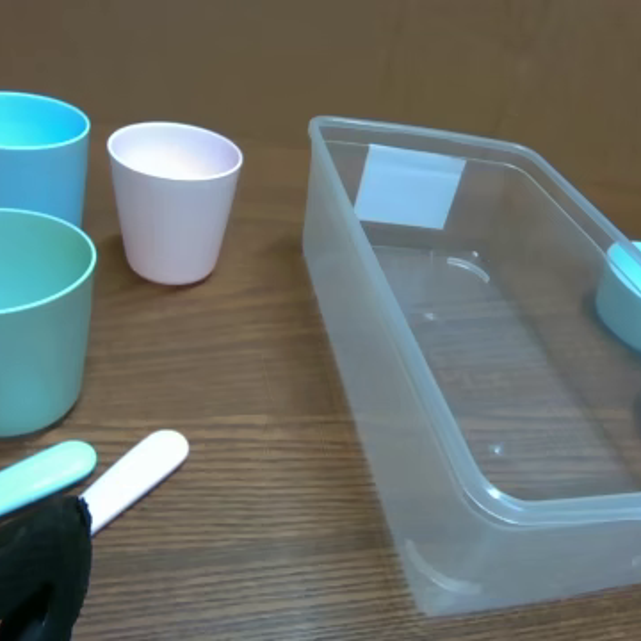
Along its longest axis, the white cup at (175, 161) measures 0.102 meters.
